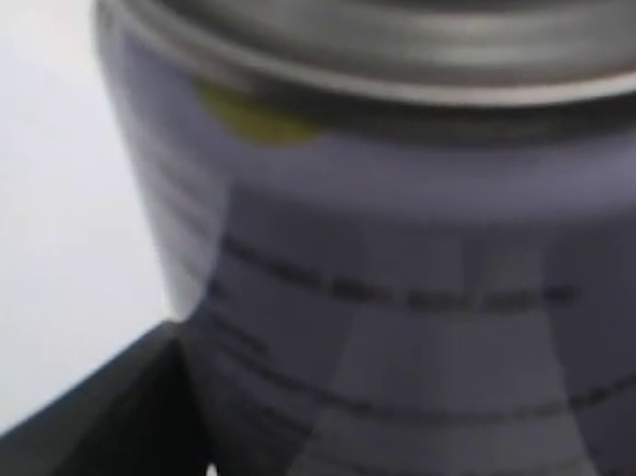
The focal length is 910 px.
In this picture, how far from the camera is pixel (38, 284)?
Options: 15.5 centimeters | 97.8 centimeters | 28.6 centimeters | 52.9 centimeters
28.6 centimeters
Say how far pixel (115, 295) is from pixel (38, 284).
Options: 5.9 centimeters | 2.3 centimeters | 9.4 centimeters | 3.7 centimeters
2.3 centimeters
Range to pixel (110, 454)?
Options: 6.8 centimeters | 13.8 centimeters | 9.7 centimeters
9.7 centimeters
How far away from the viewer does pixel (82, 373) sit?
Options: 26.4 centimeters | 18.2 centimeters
26.4 centimeters
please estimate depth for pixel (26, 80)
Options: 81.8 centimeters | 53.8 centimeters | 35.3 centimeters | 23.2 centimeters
35.3 centimeters
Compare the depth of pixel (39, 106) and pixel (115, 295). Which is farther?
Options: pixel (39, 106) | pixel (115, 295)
pixel (39, 106)
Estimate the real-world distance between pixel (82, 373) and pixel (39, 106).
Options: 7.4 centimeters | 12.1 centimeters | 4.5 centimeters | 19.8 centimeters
12.1 centimeters
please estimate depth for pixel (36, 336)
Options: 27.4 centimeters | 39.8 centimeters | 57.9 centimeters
27.4 centimeters
